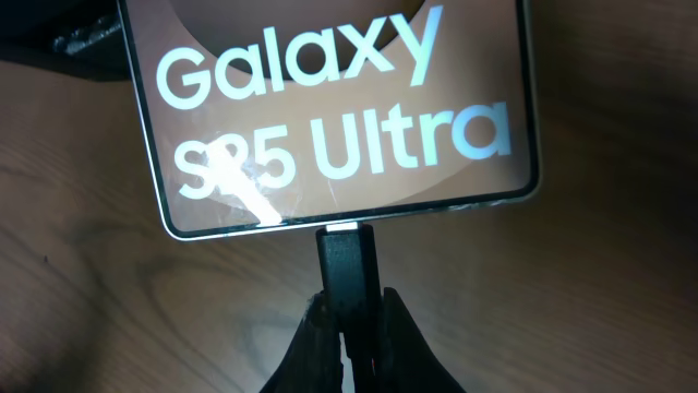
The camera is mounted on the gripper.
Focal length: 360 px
1. How big is the depth gap between the spot at pixel 614,237 and the spot at pixel 398,121? Reply in plain English.
Looks like 6.5 inches.
2. At what distance from the camera does the spot at pixel 492,239 appear? Reply in plain English.
Roughly 10.1 inches from the viewpoint.
3. Has the spot at pixel 320,124 got more than 1.2 inches of space between it and the camera?
yes
